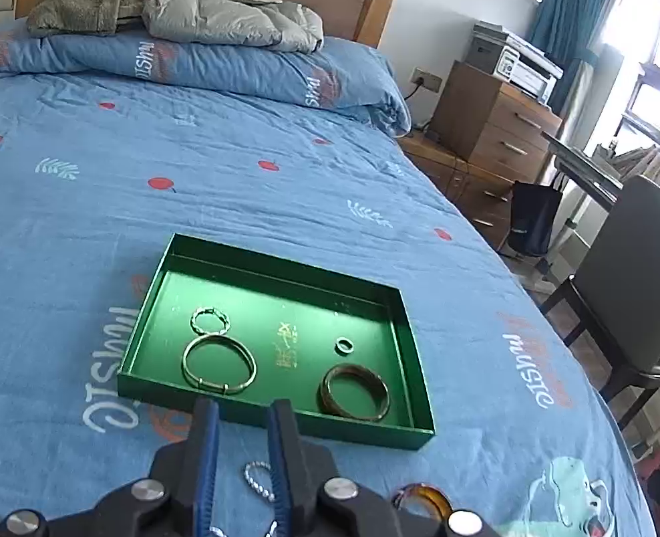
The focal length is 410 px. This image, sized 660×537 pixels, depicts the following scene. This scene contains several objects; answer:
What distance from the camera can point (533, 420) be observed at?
48.7cm

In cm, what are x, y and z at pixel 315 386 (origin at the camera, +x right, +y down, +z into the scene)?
(-1.2, 11.8, 40.4)

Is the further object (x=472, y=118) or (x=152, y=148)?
(x=472, y=118)

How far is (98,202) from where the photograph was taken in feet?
1.70

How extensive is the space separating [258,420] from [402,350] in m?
0.21

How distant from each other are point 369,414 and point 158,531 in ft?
1.18

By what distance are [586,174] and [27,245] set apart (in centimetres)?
176.4

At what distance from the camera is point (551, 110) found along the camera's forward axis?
68.61 inches

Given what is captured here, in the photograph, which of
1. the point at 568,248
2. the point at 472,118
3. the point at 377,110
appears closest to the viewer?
the point at 377,110

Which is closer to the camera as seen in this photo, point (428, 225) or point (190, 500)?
point (190, 500)

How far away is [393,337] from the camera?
51.4cm

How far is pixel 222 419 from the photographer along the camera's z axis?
332mm

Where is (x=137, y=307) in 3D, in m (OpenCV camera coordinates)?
(-0.202, 0.040, 0.398)

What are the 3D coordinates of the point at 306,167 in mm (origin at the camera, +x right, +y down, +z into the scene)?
(-46, -219, 876)

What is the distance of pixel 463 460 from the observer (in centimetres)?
39.8

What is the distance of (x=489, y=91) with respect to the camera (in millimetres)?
1664

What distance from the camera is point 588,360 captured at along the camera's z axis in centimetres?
172.5

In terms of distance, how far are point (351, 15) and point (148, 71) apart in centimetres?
97.8

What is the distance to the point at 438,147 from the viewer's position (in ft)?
5.97

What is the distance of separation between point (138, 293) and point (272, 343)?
0.516 feet

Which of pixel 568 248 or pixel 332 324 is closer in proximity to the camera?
pixel 332 324

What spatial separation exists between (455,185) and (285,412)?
1.87m

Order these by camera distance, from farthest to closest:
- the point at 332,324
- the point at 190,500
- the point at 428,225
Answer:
the point at 428,225 > the point at 332,324 > the point at 190,500
